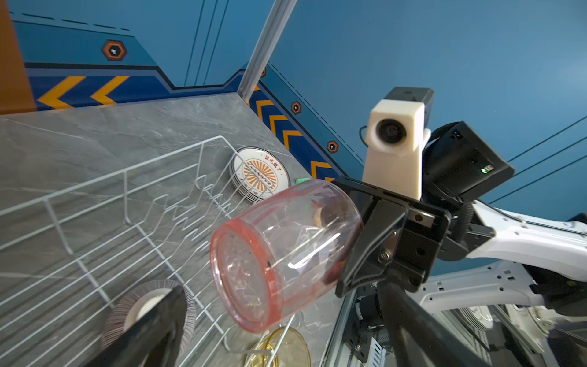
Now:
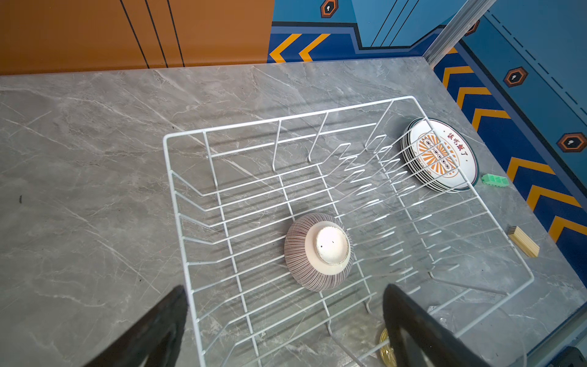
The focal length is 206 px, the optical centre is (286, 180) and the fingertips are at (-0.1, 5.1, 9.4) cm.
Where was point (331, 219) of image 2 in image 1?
[159, 284]
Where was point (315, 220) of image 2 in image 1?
[136, 297]
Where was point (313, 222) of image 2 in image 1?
[133, 301]
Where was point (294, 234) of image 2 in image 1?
[112, 328]
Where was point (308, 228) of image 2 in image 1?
[126, 313]
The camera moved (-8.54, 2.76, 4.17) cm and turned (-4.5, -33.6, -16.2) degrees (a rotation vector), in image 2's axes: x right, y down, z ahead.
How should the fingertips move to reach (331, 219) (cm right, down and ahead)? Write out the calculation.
Match in image 1: (159, 284)
Lens distortion: small
Corrected for the turn = (159, 284) rotated by (4.5, 33.6, 16.2) degrees = (277, 232)
Parallax in x = 277 - 331 = -54 px
Pixels from centre = 277 - 286 = -9 px
Depth = (focal length * move right - pixels from centre * move ahead) / parallax = (206 * (-8.54) - (-9) * 4.17) / (-54) = (-1759.24 - (-37.53)) / (-54) = -1721.71 / (-54) = 31.9 cm
Right of the camera ≈ 7.0 cm
Down from the camera ≈ 5.7 cm
From the fingertips = (right, down, depth) - fingertips = (7.0, 5.7, 31.9) - (-0.1, 5.1, 9.4) = (7.1, 0.6, 22.5) cm
Is that point where the fingertips would close? no
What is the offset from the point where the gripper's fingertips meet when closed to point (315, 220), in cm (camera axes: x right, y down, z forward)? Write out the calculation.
Match in image 1: (136, 297)
Lens distortion: small
Corrected for the turn = (136, 297) rotated by (4.5, 33.6, 16.2) degrees = (261, 234)
Parallax in x = 261 - 315 = -54 px
Pixels from centre = 261 - 286 = -25 px
Depth = (focal length * move right - pixels from centre * move ahead) / parallax = (206 * (-8.54) - (-25) * 4.17) / (-54) = (-1759.24 - (-104.25)) / (-54) = -1654.99 / (-54) = 30.6 cm
Right of the camera ≈ 4.4 cm
Down from the camera ≈ 5.6 cm
From the fingertips = (right, down, depth) - fingertips = (4.4, 5.6, 30.6) - (-0.1, 5.1, 9.4) = (4.5, 0.5, 21.2) cm
Is that point where the fingertips would close? no
